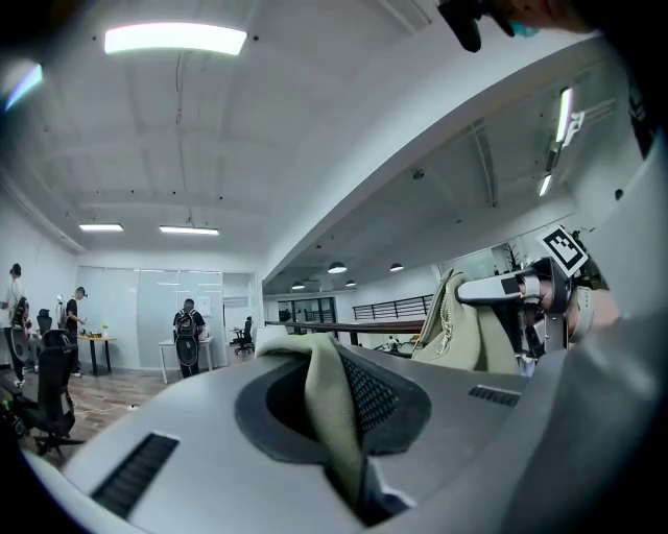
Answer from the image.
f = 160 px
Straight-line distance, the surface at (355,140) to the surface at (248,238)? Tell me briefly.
Around 4.03 meters, point to point.
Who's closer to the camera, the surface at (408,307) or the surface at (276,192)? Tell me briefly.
That's the surface at (276,192).
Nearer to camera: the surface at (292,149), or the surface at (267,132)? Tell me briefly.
The surface at (267,132), it seems.
